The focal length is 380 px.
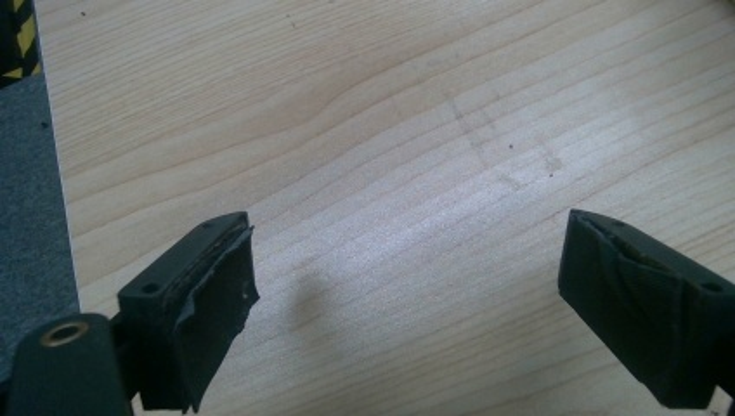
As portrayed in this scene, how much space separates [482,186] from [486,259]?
2.5cm

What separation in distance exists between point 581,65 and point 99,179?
7.33 inches

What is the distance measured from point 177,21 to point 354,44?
8.0 centimetres

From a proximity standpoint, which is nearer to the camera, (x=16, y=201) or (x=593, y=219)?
(x=593, y=219)

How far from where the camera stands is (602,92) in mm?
133

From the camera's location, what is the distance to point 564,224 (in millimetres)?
121

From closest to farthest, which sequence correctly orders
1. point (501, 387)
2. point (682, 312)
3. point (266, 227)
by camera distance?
point (682, 312)
point (501, 387)
point (266, 227)

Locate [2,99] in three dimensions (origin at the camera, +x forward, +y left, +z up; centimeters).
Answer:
(87.8, 85.7, 25.5)

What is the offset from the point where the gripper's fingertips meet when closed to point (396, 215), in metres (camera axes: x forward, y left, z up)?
(0.014, 0.000, 0.005)

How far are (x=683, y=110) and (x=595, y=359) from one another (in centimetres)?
9.1

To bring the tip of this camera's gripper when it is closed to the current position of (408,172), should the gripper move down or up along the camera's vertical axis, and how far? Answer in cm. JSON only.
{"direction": "up", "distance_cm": 2.0}

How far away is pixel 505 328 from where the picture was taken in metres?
0.114

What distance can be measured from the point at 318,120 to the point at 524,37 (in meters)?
0.085

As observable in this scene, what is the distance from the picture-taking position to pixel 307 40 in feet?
0.499

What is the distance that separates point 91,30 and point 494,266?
19.6 cm

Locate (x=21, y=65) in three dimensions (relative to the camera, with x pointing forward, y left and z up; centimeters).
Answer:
(95.4, 88.3, 36.5)

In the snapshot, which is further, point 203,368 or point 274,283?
point 274,283

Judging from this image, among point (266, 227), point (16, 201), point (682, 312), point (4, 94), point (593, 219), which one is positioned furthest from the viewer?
point (4, 94)

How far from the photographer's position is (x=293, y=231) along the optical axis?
0.129 meters

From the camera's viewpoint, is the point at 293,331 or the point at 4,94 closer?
the point at 293,331

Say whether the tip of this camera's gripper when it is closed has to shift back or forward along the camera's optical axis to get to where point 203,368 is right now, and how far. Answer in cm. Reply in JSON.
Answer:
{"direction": "back", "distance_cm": 4.2}

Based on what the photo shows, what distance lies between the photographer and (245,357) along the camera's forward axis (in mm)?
118

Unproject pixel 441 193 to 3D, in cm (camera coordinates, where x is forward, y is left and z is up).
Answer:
(12.8, -2.5, 0.5)

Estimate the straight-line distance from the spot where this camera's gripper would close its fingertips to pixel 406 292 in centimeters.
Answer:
2.1

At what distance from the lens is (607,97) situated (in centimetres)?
13.3

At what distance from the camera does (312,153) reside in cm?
13.7

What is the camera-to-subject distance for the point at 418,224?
0.414ft
